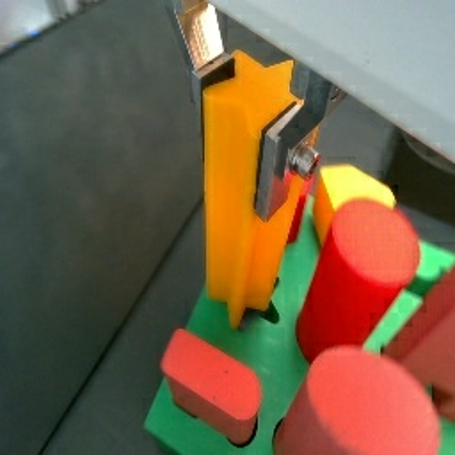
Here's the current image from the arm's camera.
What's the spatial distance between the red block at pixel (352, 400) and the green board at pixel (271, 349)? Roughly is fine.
117 mm
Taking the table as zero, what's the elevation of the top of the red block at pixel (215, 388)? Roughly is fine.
100 mm
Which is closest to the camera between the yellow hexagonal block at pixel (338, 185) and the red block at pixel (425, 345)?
the red block
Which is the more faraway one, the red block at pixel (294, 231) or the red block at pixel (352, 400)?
the red block at pixel (294, 231)
